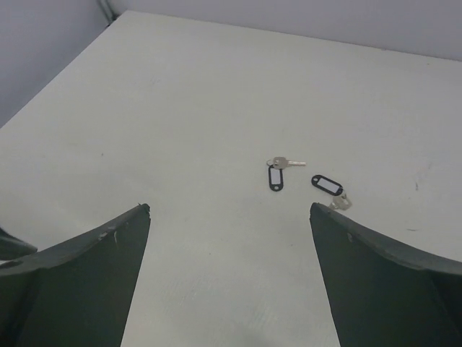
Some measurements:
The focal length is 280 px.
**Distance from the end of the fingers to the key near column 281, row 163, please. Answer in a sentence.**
Right now, the key near column 281, row 163 is 12.5 inches from the gripper tips.

